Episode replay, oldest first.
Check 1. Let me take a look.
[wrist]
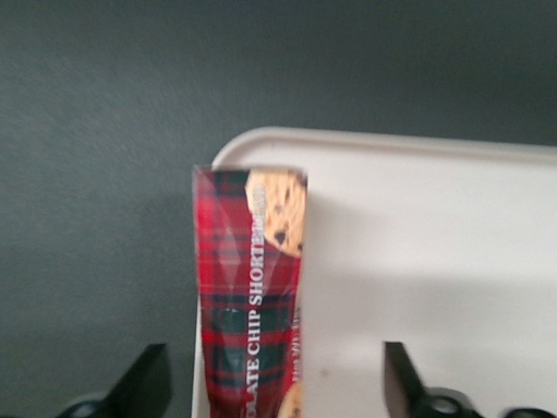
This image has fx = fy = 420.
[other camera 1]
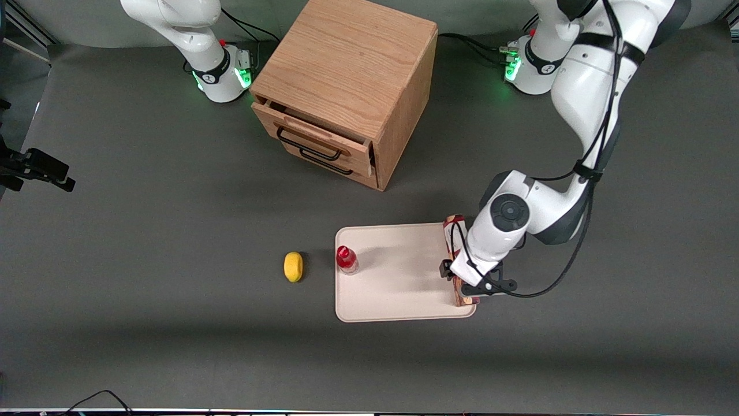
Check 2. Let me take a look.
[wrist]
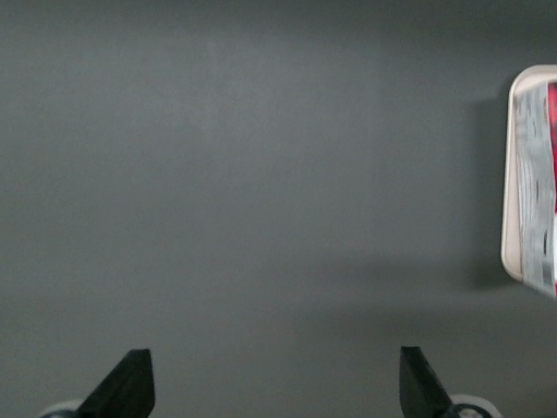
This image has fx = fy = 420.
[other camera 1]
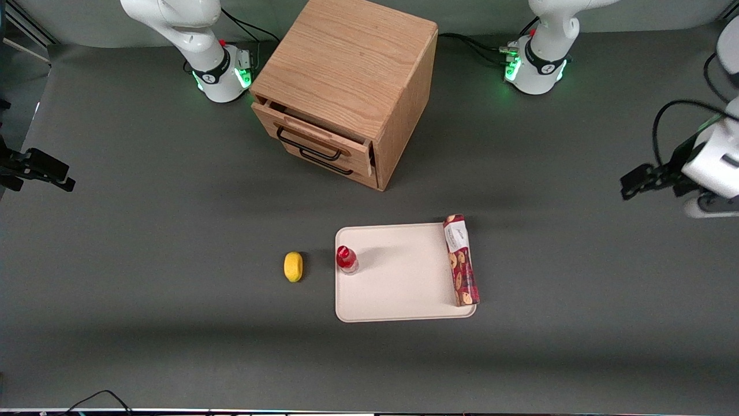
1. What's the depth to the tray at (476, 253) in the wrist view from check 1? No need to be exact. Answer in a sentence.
Seen from the camera, the tray at (476, 253) in the wrist view from check 1 lies at a depth of 24 centimetres.
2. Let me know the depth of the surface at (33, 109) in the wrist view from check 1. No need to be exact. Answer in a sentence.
In camera coordinates, the surface at (33, 109) in the wrist view from check 1 has a depth of 24 centimetres.
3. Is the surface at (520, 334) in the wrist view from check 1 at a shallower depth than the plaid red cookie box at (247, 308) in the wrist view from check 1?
no
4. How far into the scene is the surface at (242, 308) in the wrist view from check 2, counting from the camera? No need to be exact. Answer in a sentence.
The estimated depth of the surface at (242, 308) in the wrist view from check 2 from the camera is 58 centimetres.
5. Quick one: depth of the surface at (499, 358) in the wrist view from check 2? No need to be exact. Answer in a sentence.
The scene depth at the surface at (499, 358) in the wrist view from check 2 is 55 centimetres.
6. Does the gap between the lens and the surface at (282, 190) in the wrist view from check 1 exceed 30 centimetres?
no
